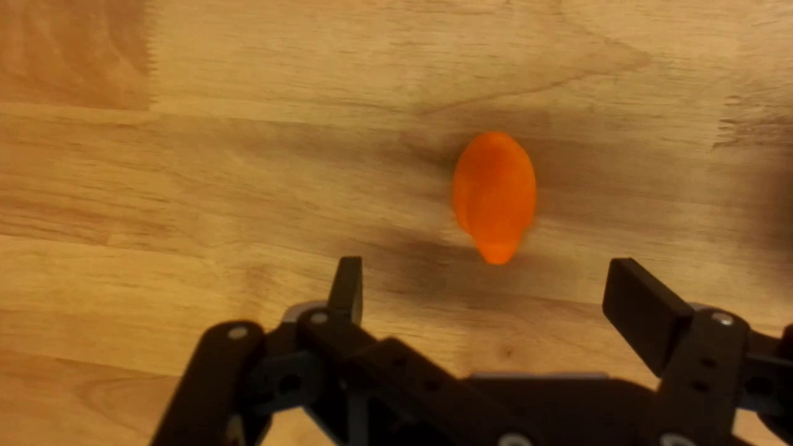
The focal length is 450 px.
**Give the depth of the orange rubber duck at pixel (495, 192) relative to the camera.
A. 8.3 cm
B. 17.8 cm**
B.

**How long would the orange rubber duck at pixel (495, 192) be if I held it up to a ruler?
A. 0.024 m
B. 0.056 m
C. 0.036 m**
B.

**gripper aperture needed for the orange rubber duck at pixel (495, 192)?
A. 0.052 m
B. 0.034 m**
B.

